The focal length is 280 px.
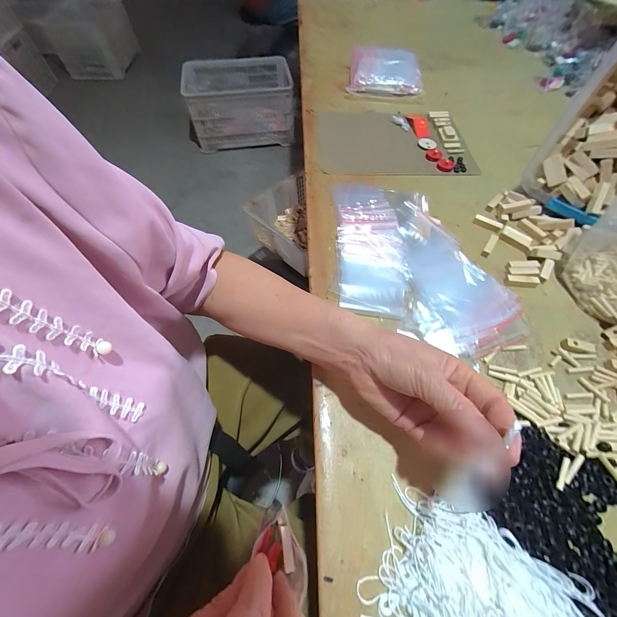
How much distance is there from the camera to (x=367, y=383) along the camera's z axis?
0.24 meters

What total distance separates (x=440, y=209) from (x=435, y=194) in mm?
41

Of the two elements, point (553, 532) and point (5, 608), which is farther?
point (553, 532)

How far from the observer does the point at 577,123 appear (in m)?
0.40

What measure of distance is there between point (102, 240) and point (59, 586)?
23.5 cm

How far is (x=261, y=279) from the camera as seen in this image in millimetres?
327

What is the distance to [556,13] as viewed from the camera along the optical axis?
0.91 meters

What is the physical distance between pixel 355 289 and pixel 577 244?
0.32 m

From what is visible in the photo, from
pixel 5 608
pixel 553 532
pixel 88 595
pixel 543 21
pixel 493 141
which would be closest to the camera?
pixel 5 608

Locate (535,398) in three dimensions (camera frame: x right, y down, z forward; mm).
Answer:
(238, 94, 292)

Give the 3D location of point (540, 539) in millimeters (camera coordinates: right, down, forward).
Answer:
(195, 194, 234)

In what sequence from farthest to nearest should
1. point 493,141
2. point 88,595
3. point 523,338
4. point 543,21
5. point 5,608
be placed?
point 543,21
point 493,141
point 523,338
point 88,595
point 5,608

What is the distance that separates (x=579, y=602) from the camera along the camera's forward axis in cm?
20.4

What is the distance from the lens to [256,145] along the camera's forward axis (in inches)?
74.97

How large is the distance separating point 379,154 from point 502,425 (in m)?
0.60

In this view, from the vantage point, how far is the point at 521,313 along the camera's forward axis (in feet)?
1.14

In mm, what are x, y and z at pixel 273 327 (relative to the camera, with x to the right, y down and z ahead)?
(-36, 20, 293)

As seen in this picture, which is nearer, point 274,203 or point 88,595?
point 88,595

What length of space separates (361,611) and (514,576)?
11.8cm

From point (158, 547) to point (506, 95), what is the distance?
1.14 meters

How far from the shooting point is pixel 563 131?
0.41 metres

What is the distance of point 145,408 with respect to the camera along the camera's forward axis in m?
0.25

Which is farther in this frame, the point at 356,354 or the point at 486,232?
the point at 486,232
